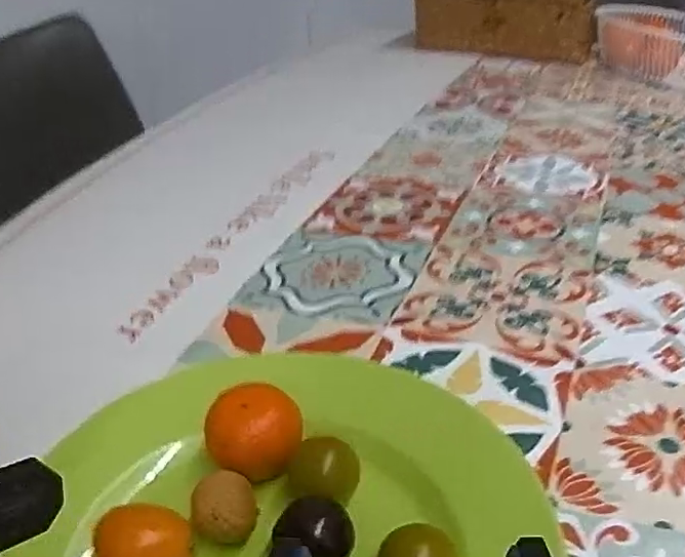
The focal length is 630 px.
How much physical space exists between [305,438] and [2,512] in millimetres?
134

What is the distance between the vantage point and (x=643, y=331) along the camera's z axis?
312mm

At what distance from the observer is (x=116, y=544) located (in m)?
0.198

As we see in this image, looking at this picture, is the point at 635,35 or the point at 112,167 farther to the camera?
the point at 635,35

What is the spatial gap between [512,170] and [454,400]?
29.7cm

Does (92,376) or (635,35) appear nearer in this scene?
(92,376)

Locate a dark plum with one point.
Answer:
(315, 530)

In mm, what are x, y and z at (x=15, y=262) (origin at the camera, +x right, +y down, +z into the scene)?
(-265, -22, 466)

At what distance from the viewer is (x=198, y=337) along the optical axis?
1.134 ft

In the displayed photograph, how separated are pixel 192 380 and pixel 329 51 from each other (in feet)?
2.539

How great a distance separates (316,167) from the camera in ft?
1.758

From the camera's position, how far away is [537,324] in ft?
1.061

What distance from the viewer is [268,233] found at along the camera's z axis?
0.443 meters

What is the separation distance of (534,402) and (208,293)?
0.208 m

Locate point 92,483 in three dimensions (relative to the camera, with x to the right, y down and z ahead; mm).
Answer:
(-107, 82, 242)

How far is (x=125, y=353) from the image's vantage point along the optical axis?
343 millimetres

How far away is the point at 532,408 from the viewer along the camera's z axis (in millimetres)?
273

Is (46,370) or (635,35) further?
(635,35)
